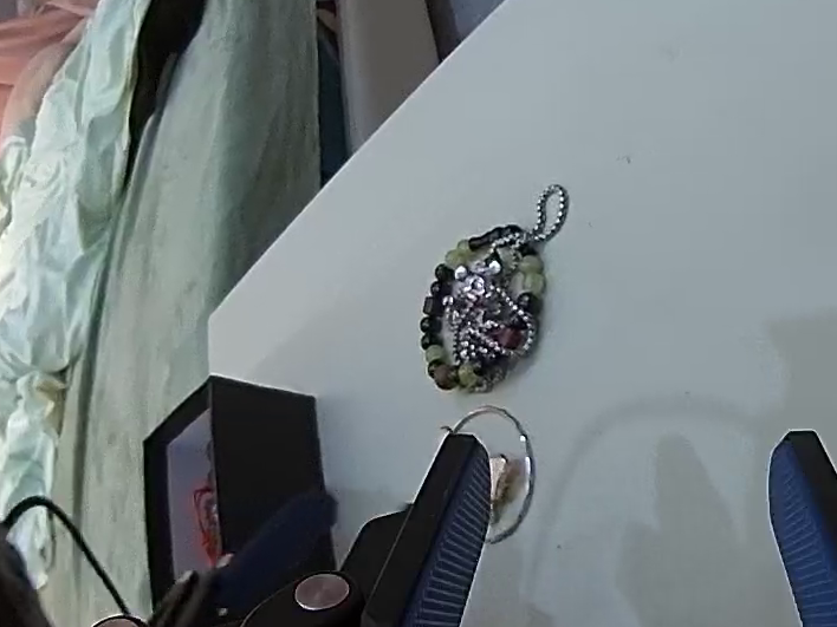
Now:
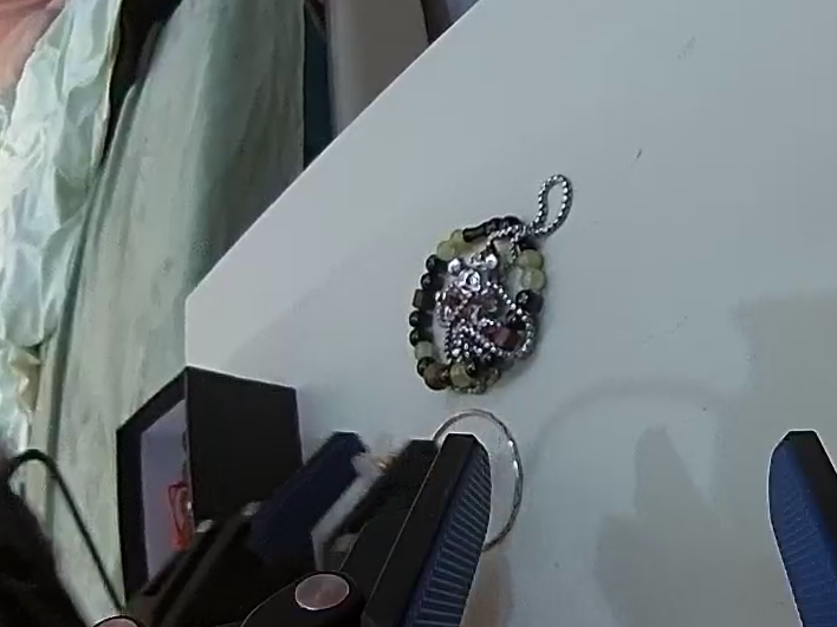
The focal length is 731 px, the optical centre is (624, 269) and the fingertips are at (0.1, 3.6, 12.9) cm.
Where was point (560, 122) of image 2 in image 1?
[559, 134]
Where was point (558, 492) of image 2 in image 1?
[569, 492]
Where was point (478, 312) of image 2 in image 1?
[483, 315]
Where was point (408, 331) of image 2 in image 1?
[420, 336]
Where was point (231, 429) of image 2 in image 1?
[254, 437]
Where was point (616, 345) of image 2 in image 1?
[622, 349]
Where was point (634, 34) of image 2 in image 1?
[623, 51]
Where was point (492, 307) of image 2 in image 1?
[496, 310]
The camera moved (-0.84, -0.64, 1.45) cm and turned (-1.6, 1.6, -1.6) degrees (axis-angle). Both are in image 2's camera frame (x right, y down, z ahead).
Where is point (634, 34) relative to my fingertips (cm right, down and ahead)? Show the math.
In image 1: (623, 51)
Lens distortion: small
Corrected for the turn = (623, 51) rotated by (1.6, -1.6, 1.6) degrees = (609, 28)
Shift in x = 609 − 634 = -25 px
Pixels from centre = 609 − 624 = -15 px
Depth = (focal length × move right − pixels from centre × move ahead) ÷ shift = (731 × (-0.84) − (-15) × 1.45) ÷ (-25) = (-614.04 − (-21.75)) ÷ (-25) = -592.29 ÷ (-25) = 23.7 cm
Right of the camera ≈ 0.3 cm
Down from the camera ≈ -7.9 cm
From the fingertips = (right, down, depth) − fingertips = (0.3, -7.9, 23.7) − (0.1, 3.6, 12.9) = (0.2, -11.5, 10.8) cm
Between the fingers? no
